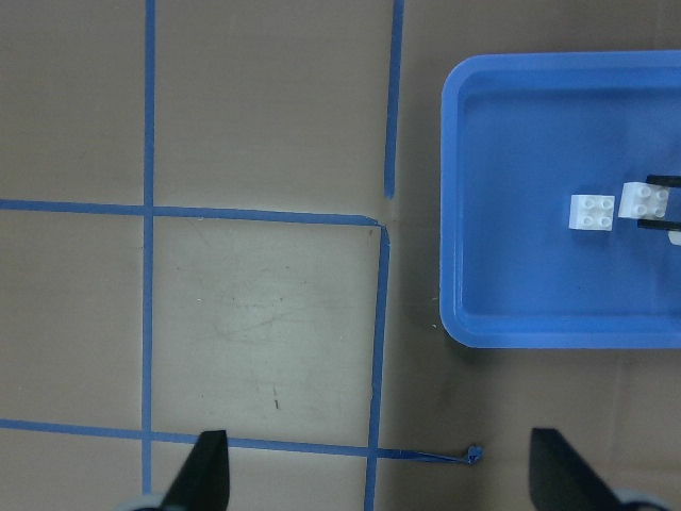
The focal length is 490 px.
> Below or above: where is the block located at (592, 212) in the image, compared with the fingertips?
above
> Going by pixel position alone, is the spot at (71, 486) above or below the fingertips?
below
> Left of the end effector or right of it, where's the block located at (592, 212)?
right
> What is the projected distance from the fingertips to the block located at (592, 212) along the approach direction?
around 30.1 cm
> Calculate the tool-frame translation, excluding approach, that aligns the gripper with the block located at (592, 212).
right by 21.7 cm, up by 6.8 cm
